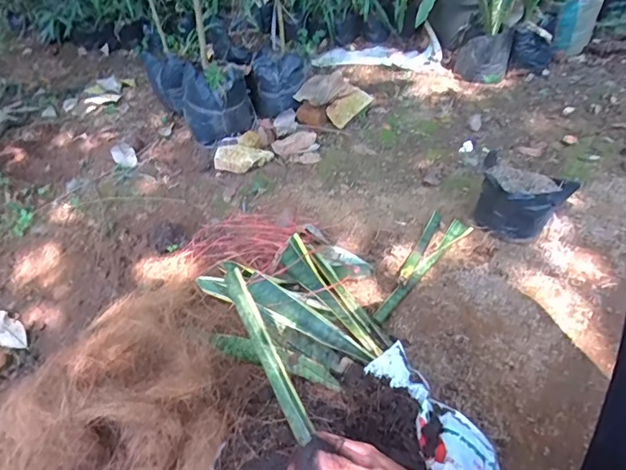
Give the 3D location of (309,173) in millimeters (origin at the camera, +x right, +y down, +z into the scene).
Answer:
(-8, -151, 1149)

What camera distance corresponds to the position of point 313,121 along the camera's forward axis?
1.237 metres

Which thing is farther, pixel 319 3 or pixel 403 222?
pixel 319 3

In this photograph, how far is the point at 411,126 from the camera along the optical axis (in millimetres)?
1226

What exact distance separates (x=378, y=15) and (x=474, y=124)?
21.52 inches

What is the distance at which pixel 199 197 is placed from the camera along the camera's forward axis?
1127 millimetres

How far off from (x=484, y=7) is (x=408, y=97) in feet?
0.970

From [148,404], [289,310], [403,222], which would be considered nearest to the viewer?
[148,404]

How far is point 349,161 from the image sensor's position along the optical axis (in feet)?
3.784

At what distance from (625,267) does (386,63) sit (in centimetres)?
97.6

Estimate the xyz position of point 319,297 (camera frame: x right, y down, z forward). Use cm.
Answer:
(1.1, 10.7, 80.3)

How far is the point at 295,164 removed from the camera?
3.853 feet

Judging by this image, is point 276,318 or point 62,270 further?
point 62,270

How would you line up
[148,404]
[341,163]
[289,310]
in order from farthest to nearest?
[341,163]
[289,310]
[148,404]

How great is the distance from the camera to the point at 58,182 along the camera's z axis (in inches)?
49.33

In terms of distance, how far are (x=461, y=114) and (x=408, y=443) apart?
871 mm

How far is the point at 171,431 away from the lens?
59.5cm

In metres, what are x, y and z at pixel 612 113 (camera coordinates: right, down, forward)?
(0.731, -0.295, 1.137)

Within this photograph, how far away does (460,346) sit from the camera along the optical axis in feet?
2.453

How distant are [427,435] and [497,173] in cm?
52.6

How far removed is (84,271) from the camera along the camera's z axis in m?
1.010

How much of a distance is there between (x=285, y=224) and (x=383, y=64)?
2.614 ft

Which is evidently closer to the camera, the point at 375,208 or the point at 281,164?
the point at 375,208
